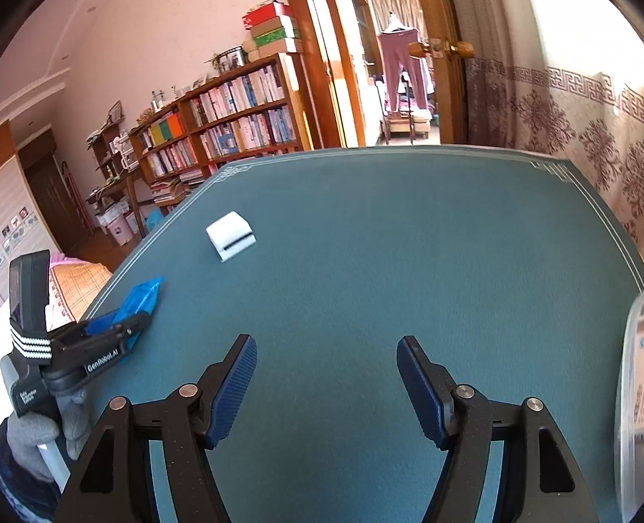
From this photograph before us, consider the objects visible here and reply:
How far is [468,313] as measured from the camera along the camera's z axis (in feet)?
0.55

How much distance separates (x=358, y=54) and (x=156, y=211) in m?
2.64

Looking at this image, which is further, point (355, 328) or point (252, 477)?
point (355, 328)

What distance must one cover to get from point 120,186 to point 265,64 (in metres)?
1.79

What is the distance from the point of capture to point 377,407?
0.14 m

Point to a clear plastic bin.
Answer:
[633, 364]

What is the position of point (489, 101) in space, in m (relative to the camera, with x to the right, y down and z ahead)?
(0.580, -0.567, 0.640)

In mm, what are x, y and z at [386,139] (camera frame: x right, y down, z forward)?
(799, -1534, 2931)

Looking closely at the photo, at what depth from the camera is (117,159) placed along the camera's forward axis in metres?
1.90

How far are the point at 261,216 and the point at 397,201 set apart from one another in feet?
0.59

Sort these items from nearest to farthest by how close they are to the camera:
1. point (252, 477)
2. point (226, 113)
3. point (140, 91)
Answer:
point (252, 477) < point (226, 113) < point (140, 91)

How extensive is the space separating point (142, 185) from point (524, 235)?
109.14 inches

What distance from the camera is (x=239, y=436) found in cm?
13.8

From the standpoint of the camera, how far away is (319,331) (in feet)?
0.62

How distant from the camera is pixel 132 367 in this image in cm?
19.4

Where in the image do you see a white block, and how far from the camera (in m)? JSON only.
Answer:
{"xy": [232, 235], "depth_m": 0.274}

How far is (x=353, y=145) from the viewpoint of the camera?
154.7 cm

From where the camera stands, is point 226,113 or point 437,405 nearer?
point 437,405

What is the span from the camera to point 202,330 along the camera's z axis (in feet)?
0.71
